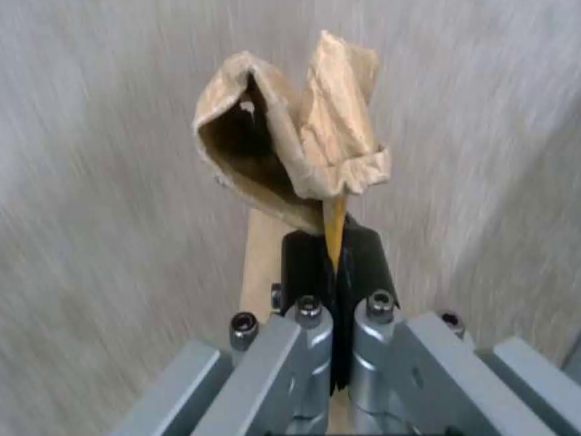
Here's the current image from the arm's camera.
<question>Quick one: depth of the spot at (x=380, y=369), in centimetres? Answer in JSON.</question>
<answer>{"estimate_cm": 9.4}</answer>
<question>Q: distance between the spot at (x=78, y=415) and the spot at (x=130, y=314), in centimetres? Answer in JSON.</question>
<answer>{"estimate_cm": 5.4}</answer>
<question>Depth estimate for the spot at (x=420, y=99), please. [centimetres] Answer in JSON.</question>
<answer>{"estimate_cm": 26.6}</answer>
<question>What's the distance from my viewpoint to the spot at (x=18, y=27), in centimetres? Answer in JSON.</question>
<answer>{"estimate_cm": 20.4}</answer>
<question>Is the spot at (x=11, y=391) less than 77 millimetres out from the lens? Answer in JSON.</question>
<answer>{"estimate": false}</answer>
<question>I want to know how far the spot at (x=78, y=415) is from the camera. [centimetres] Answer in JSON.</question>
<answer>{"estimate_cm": 19.8}</answer>
